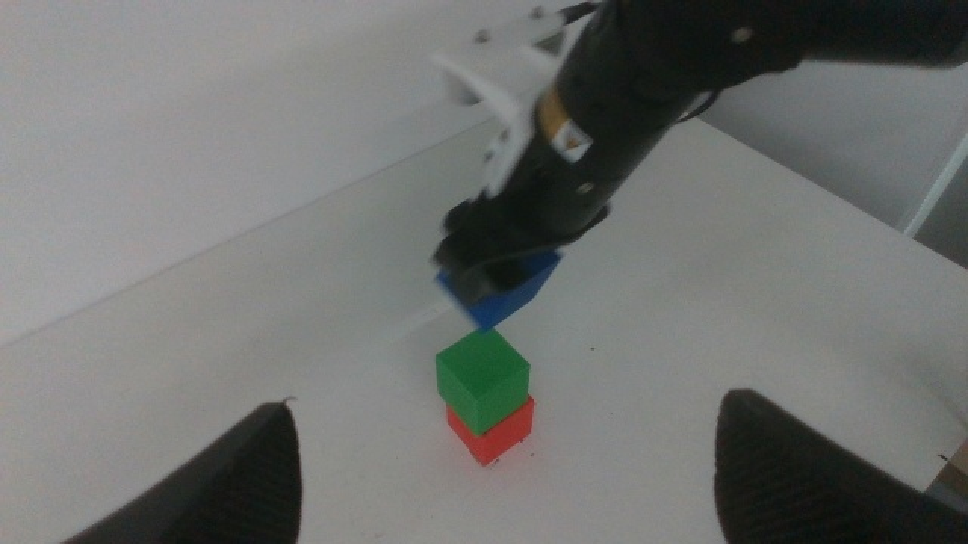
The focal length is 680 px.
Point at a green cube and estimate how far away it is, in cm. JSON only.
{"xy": [481, 369], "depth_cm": 49.1}
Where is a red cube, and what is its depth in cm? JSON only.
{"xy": [489, 445], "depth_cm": 53.4}
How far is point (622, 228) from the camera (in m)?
0.746
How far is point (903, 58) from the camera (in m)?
0.227
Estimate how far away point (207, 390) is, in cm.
60.6
